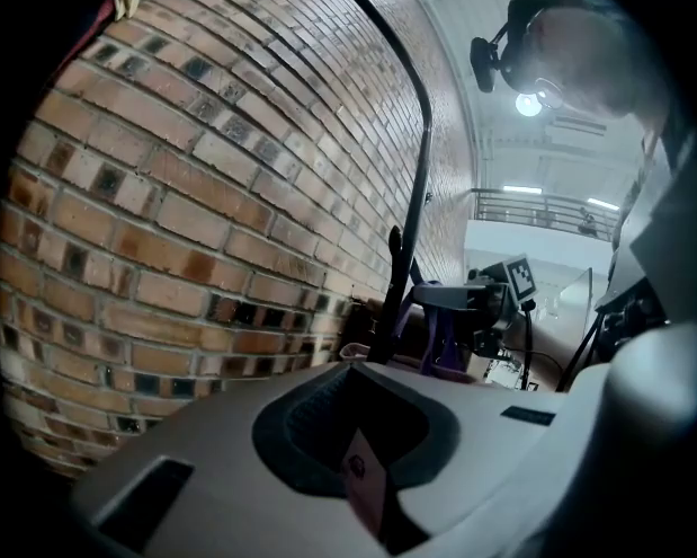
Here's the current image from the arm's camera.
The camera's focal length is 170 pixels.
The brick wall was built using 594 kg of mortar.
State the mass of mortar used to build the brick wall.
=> 594 kg
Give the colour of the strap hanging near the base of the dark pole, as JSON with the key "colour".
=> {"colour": "purple"}
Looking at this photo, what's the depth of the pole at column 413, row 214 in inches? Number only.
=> 10.2
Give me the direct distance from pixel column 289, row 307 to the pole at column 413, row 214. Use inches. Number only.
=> 12.8
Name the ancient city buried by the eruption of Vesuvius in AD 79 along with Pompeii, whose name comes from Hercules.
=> Herculaneum
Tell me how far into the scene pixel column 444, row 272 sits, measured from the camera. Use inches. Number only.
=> 67.5
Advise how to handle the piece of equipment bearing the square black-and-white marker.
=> Hold it by its body, keeping the marker uncovered and the cables free from strain.
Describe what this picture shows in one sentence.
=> A fisheye view from a wrist or hand-held camera shows a pale device body in the foreground beside a brick wall, with a dark curved pole, some equipment with a square black-and-white marker, and a person wearing glasses and headgear at the upper right.
